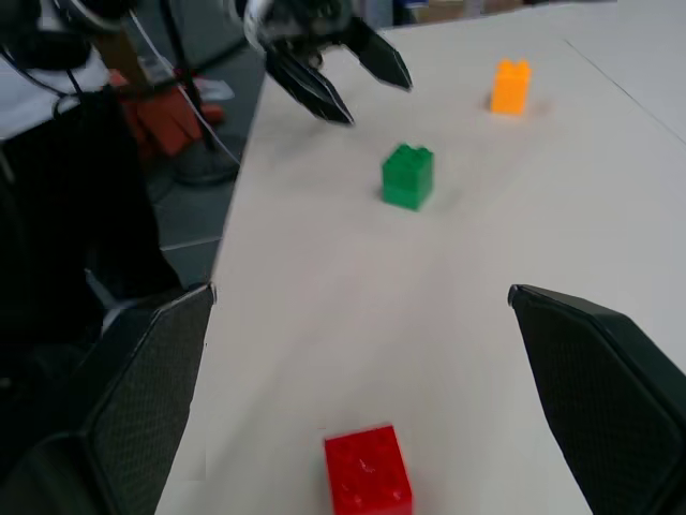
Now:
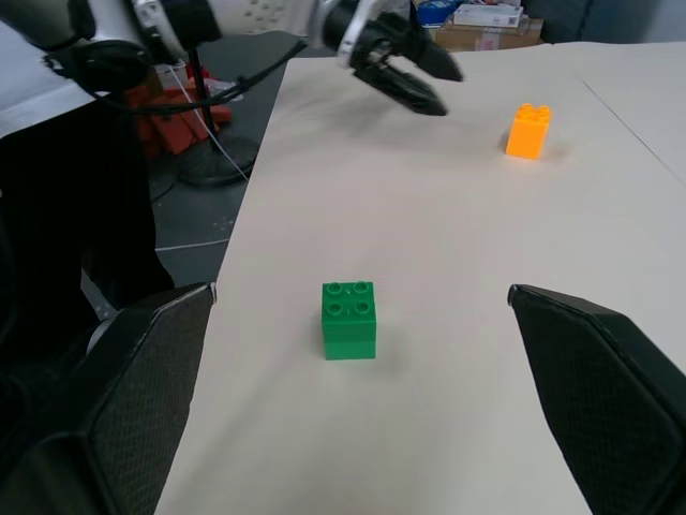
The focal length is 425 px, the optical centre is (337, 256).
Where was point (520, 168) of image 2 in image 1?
[505, 124]
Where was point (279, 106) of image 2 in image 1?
[267, 88]
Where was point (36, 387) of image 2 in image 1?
[57, 364]
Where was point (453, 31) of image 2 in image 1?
[435, 7]
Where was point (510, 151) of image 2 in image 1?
[495, 108]
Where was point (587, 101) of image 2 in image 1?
[568, 57]
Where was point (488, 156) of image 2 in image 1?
[473, 115]
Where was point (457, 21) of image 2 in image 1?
out of view
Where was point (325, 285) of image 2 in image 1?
moved
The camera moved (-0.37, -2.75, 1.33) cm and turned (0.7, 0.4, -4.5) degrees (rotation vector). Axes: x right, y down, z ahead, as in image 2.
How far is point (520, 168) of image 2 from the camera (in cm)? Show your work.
Match in image 1: (505, 124)
Lens distortion: small
Corrected for the turn = (505, 124) rotated by (-0.7, -0.4, 4.5) degrees = (511, 143)
Shift in y = 143 - 168 = -25 px
Pixels from centre = 143 - 256 = -113 px
Depth = (focal length · move down - pixels from centre · move ahead) / shift = (425 · (-2.75) - (-113) · 1.33) / (-25) = (-1168.75 - (-150.29)) / (-25) = -1018.46 / (-25) = 40.7 cm
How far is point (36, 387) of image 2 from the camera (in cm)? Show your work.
Match in image 1: (57, 364)
Lens distortion: small
Corrected for the turn = (57, 364) rotated by (-0.7, -0.4, 4.5) degrees = (44, 347)
Shift in y = 347 - 387 = -40 px
Pixels from centre = 347 - 256 = 91 px
Depth = (focal length · move down - pixels from centre · move ahead) / shift = (425 · (-2.75) - 91 · 1.33) / (-40) = (-1168.75 - 121.03) / (-40) = -1289.78 / (-40) = 32.2 cm
